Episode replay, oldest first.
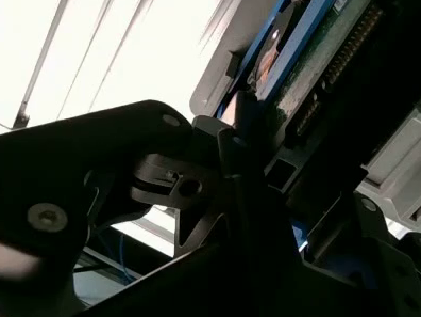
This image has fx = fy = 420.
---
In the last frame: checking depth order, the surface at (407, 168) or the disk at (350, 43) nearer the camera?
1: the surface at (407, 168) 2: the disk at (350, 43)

2

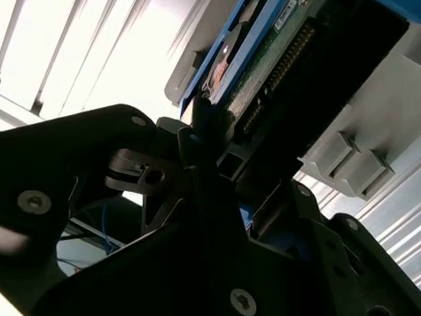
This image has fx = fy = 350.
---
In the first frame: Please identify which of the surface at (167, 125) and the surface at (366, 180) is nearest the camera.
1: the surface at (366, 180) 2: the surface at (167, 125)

2

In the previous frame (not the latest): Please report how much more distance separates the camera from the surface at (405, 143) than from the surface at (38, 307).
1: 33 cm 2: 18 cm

2

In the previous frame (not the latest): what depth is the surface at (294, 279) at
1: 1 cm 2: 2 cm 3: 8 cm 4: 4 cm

3

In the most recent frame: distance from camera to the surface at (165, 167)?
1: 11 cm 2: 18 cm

1

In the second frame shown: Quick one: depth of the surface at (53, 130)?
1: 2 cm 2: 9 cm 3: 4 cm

2

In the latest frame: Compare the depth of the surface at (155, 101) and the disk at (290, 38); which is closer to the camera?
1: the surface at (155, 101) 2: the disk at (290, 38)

2

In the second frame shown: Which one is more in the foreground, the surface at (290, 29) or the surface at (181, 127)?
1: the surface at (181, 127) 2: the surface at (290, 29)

2

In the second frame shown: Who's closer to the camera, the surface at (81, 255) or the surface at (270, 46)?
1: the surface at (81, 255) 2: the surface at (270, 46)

2

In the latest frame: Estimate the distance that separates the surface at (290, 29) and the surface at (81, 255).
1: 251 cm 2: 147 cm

2

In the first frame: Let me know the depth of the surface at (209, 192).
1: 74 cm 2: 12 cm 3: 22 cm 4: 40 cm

2

